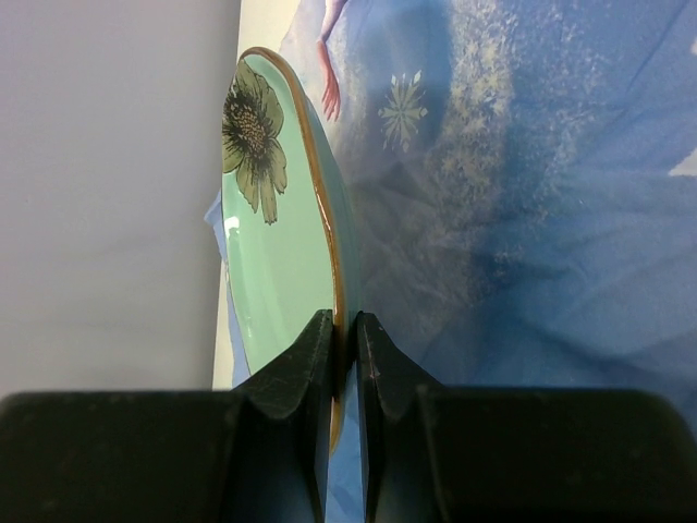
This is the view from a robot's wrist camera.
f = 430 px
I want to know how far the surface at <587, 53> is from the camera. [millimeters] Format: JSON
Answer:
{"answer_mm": 139}
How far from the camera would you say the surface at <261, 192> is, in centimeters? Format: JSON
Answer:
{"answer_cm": 24.8}
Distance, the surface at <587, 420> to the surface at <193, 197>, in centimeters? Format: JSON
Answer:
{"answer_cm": 59.6}
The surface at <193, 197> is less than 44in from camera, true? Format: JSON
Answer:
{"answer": true}
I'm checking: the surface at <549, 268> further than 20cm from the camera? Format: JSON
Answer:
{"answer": false}
